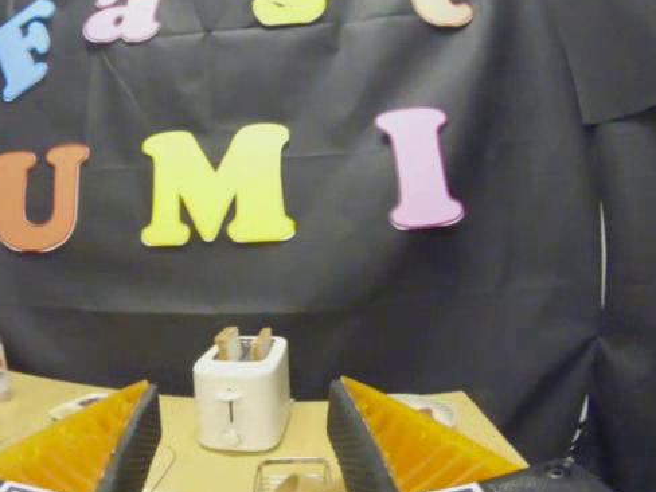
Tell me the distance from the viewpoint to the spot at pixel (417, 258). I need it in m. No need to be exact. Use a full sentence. The z-distance from the camera to the spot at pixel (417, 258) is 0.94 m.
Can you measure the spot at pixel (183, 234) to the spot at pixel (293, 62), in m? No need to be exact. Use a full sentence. The spot at pixel (183, 234) and the spot at pixel (293, 62) are 0.56 m apart.
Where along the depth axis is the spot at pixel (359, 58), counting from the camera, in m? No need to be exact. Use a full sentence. The spot at pixel (359, 58) lies at roughly 0.98 m from the camera.
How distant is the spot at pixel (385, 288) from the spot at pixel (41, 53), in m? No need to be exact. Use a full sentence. The spot at pixel (41, 53) and the spot at pixel (385, 288) sit about 1.22 m from each other.
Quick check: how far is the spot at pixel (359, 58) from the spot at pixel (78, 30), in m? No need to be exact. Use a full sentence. The vector from the spot at pixel (359, 58) to the spot at pixel (78, 30) has a length of 0.83 m.
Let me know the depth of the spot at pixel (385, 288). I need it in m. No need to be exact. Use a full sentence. The range from the camera to the spot at pixel (385, 288) is 0.94 m.
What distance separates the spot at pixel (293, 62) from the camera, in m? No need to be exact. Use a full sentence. In this image, the depth of the spot at pixel (293, 62) is roughly 0.98 m.
